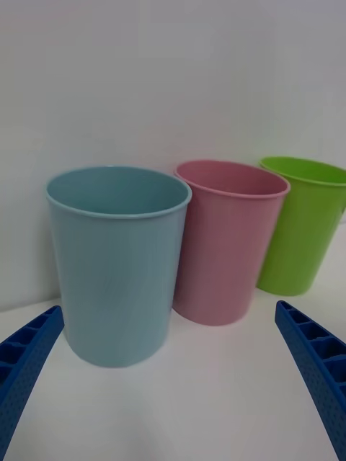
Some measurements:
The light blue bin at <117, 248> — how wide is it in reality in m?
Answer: 0.135
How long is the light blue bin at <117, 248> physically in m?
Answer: 0.265
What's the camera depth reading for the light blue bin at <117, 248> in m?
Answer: 0.276
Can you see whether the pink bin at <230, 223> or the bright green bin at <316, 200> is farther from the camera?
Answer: bright green bin
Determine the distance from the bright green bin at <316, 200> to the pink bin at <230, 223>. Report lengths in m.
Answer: 0.171
